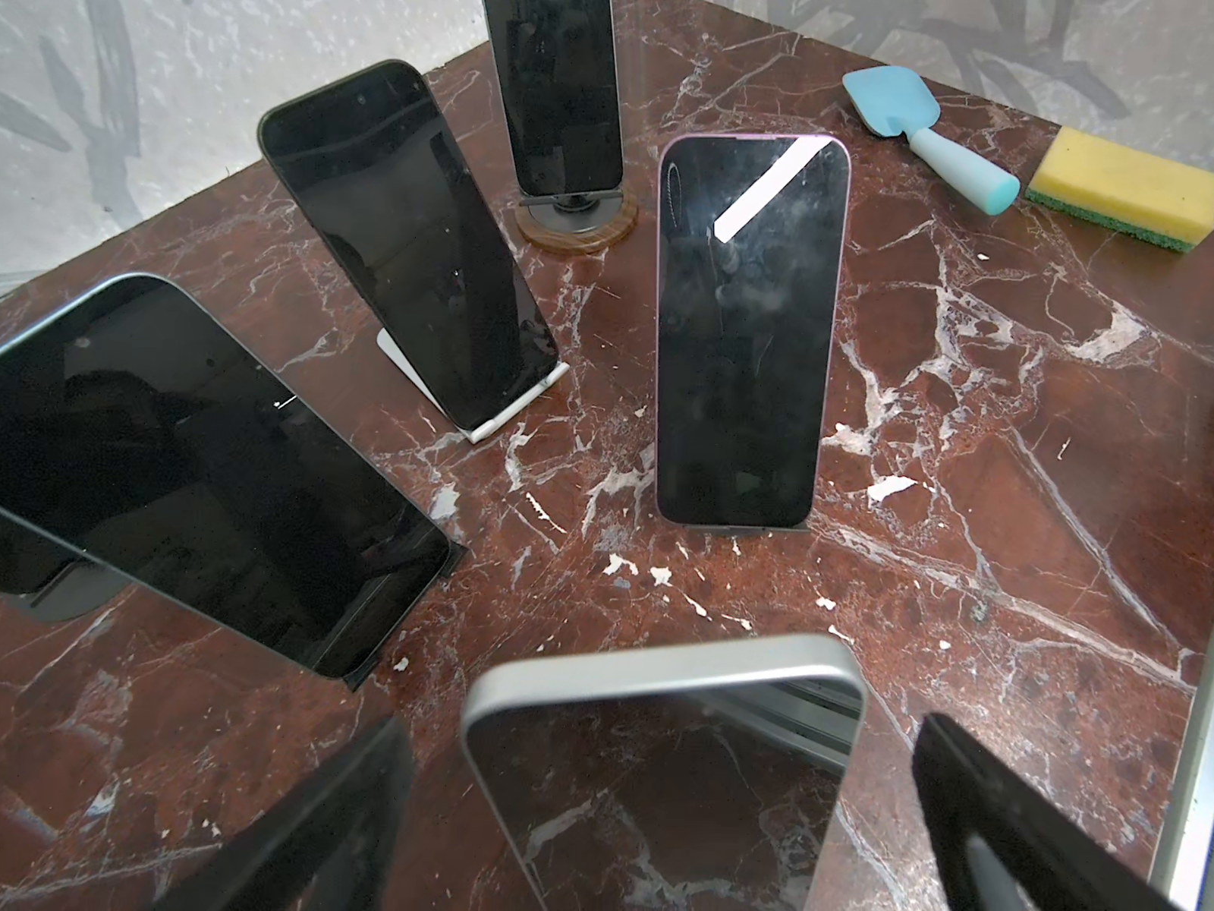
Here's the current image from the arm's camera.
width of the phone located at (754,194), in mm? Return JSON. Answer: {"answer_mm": 70}
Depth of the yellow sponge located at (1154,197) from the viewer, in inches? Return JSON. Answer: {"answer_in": 14.3}
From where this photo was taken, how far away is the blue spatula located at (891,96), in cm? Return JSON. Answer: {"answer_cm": 45.0}
